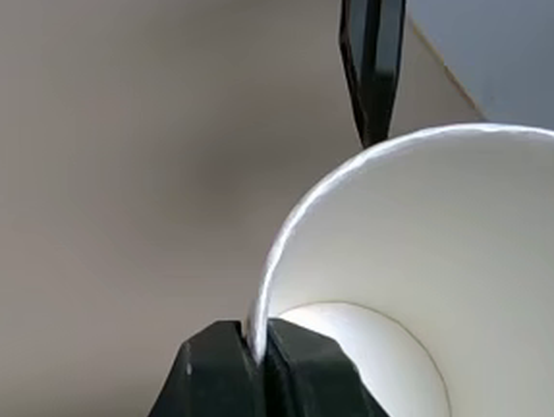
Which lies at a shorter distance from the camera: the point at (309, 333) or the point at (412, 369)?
point at (309, 333)
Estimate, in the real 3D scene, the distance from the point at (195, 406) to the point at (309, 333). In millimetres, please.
21
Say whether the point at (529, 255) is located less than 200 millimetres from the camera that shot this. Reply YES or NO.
YES
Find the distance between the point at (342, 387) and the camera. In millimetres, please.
73
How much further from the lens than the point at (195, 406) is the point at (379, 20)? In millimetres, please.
161
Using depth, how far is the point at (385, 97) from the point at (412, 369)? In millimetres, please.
96
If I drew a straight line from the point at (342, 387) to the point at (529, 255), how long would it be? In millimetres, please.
64
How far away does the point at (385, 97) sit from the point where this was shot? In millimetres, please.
231
